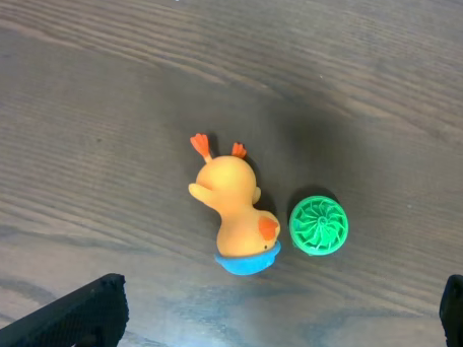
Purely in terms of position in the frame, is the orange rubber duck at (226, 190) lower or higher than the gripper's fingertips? higher
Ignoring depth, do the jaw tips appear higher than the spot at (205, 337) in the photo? yes
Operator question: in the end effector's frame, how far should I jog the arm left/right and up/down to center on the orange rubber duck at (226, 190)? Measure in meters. 0.04 meters to the left, 0.06 meters down
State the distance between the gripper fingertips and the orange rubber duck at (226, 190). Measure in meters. 0.18 meters
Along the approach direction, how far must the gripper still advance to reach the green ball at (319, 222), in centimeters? 17 centimeters
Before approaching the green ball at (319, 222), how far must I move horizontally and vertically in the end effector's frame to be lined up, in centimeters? 3 centimeters to the right, 9 centimeters down
